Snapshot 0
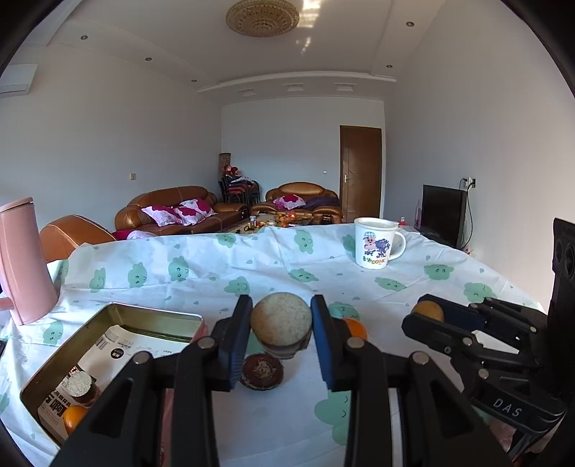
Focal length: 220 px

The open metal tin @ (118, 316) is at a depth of 22.5cm.
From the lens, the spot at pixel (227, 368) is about 6.8cm away.
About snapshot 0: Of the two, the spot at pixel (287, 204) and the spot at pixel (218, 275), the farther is the spot at pixel (287, 204).
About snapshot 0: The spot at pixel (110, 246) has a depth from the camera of 38.8cm.
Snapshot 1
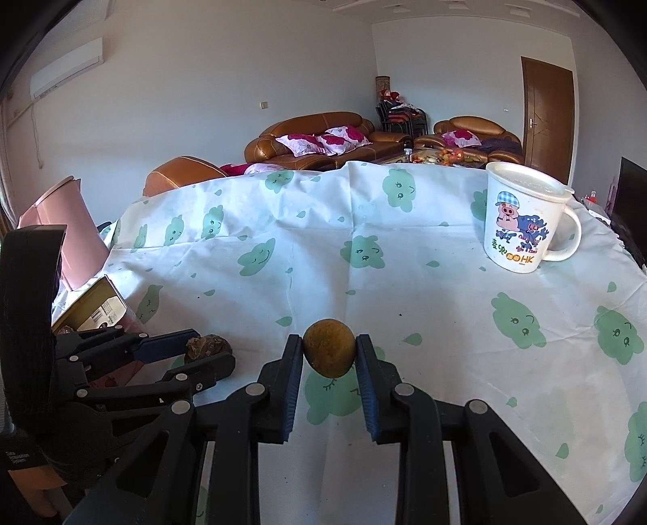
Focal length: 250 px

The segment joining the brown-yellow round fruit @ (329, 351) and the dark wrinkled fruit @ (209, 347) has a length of 9.9cm.
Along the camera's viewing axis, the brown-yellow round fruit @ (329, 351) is 11.0cm out.
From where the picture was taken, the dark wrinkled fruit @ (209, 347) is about 15.7cm away.
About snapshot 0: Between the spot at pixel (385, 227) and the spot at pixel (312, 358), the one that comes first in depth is the spot at pixel (312, 358).
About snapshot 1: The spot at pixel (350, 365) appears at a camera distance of 11.4cm.
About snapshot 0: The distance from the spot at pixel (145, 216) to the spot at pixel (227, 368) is 270.3cm.
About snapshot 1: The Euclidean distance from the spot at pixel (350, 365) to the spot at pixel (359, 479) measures 6.6cm.
